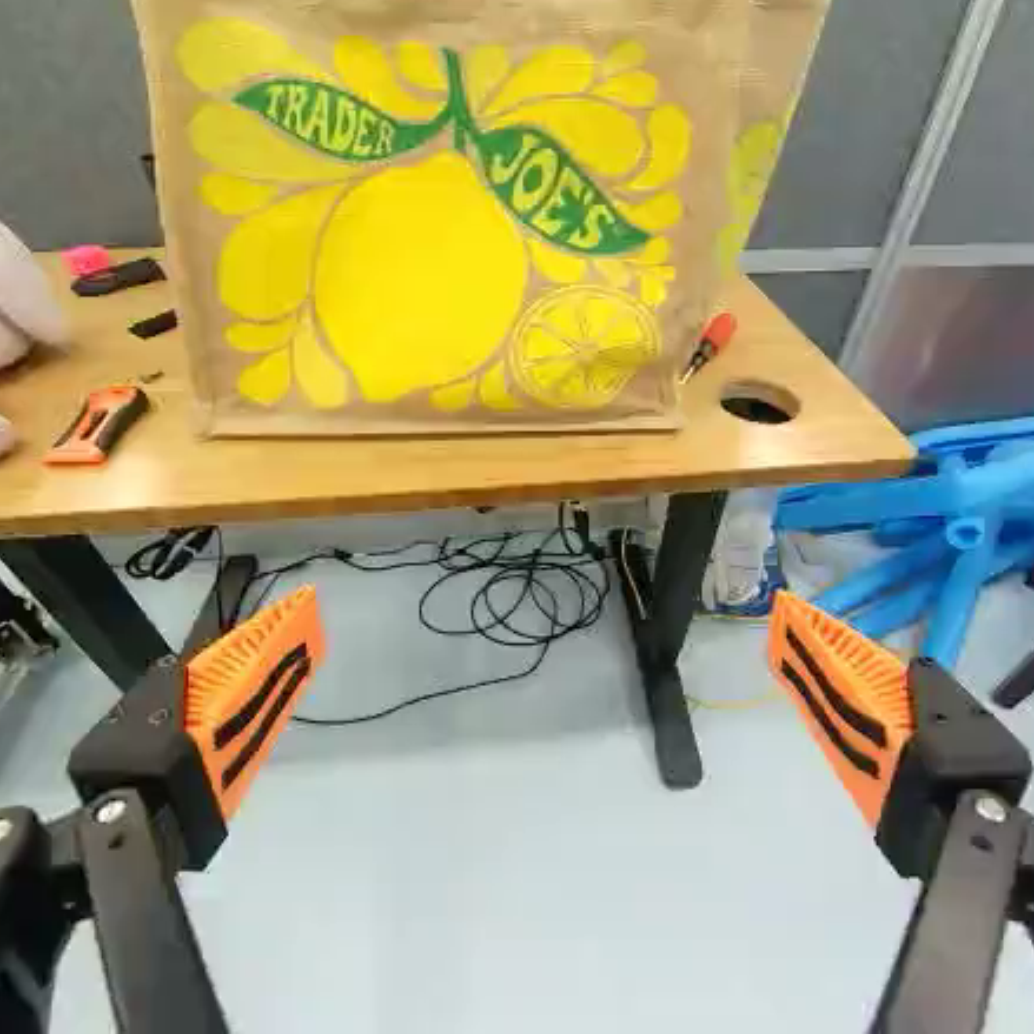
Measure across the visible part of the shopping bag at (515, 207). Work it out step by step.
Real size ≈ 42.5 cm
Edge pixels: (159, 169), (747, 232)
Size in pixels = √((747 − 159)² + (232 − 169)²) = 591 px
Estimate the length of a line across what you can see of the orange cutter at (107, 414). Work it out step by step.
Real size ≈ 9.5 cm
Edge pixels: (65, 465), (133, 384)
Size in pixels = √((133 − 65)² + (465 − 384)²) = 106 px
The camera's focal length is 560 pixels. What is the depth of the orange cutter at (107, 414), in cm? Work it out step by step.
Distance from the camera = focal length × real size / size in pixels = 560 × 9.5 / 106 = 50.2 cm
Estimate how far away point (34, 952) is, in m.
0.097
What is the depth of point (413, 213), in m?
0.438
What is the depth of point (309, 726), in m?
1.041
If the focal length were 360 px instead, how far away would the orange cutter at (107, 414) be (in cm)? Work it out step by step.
Distance from the camera = focal length × real size / size in pixels = 360 × 9.5 / 106 = 32.3 cm
